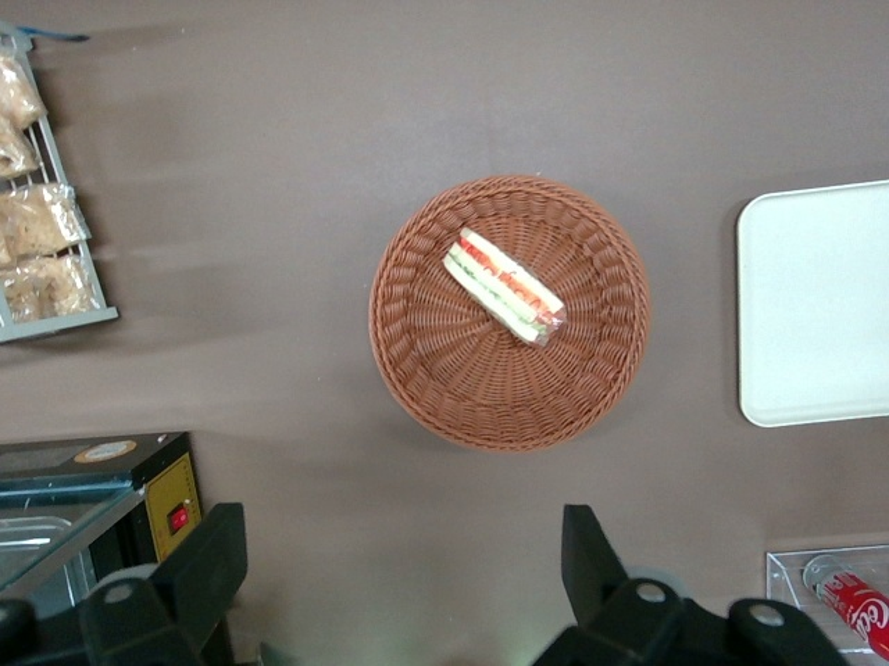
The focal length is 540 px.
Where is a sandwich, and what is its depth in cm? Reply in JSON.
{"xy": [503, 287], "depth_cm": 51.5}
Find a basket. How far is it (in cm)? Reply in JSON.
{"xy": [418, 382], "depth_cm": 60.5}
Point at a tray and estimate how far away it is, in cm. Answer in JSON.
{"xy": [820, 307], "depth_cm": 60.4}
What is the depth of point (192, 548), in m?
0.122
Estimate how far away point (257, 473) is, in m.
0.667
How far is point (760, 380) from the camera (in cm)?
62.2
